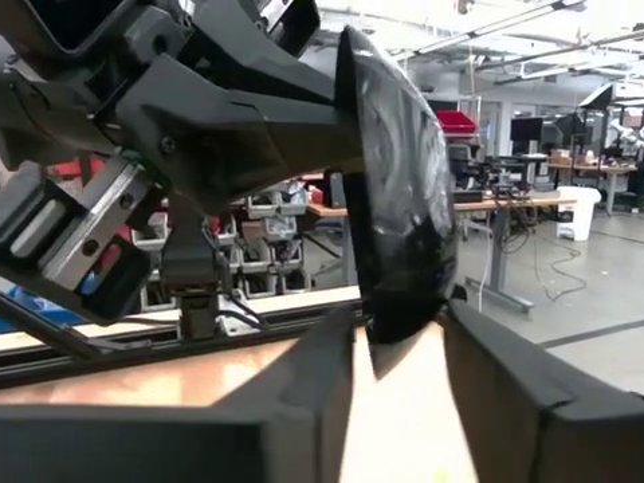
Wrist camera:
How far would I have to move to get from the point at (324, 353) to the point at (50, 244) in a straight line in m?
0.1 metres.
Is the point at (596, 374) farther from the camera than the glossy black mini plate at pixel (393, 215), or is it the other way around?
The point at (596, 374).
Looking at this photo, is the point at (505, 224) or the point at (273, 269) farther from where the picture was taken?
The point at (505, 224).
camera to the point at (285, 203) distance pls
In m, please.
2.3 metres.
